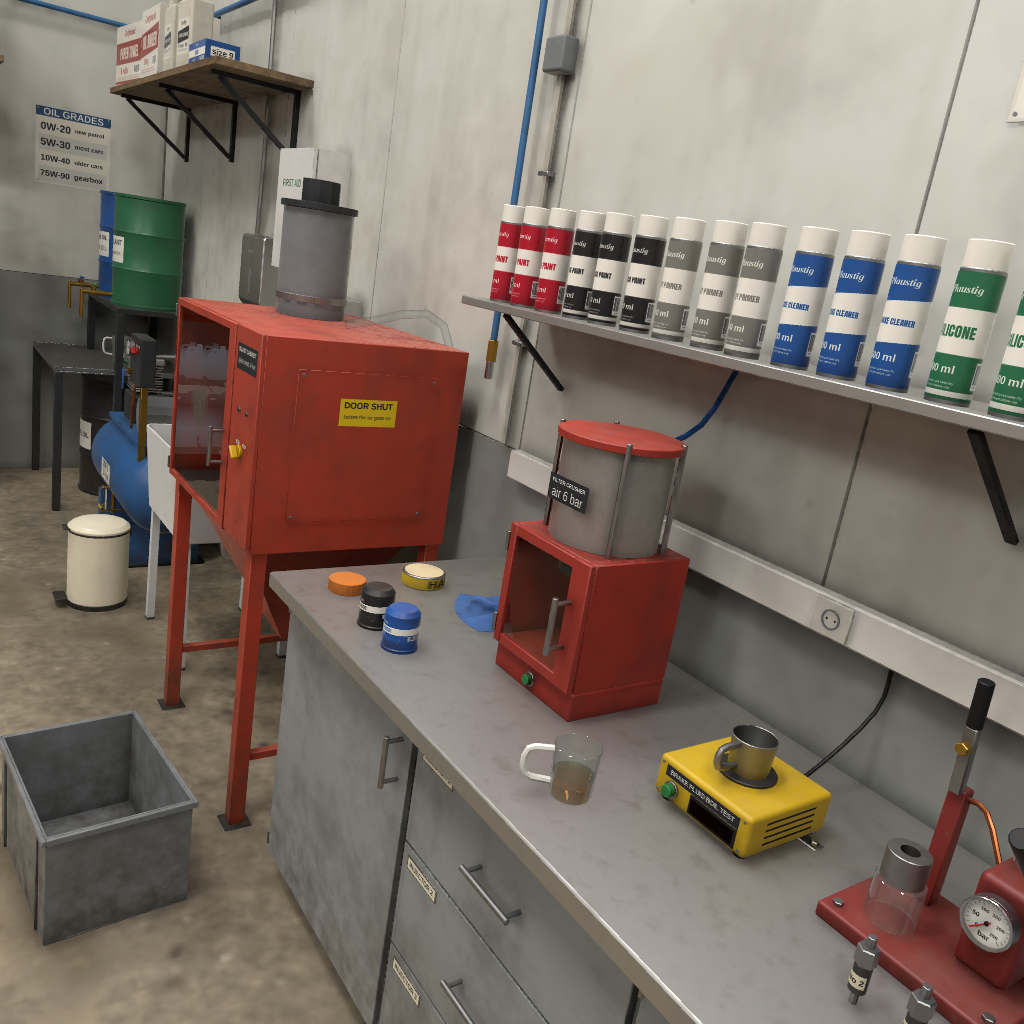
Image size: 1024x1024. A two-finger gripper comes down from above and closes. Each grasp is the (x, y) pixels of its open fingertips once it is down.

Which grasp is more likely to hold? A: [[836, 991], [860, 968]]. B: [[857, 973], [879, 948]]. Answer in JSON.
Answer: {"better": "B", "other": "misses"}

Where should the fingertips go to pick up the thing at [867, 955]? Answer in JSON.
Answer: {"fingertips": [[846, 948], [885, 968]]}

